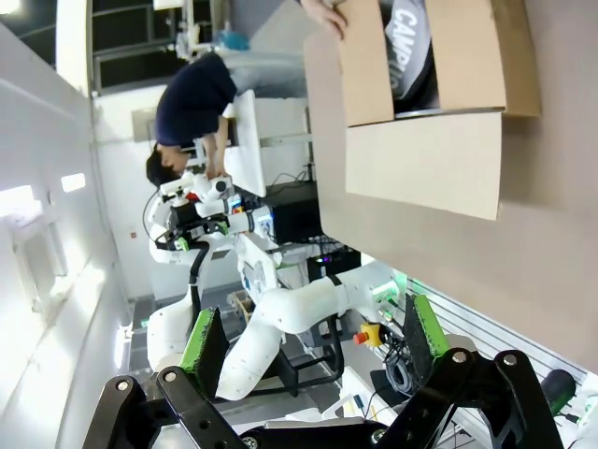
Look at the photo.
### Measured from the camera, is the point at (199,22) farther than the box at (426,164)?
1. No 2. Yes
2

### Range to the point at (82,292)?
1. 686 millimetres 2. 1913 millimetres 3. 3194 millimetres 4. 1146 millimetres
3

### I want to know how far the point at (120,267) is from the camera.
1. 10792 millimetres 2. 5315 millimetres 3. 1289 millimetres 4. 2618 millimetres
2

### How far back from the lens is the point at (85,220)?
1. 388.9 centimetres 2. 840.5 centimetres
1

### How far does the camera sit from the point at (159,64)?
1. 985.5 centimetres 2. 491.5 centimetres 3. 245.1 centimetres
2

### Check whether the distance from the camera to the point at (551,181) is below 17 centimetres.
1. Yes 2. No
2

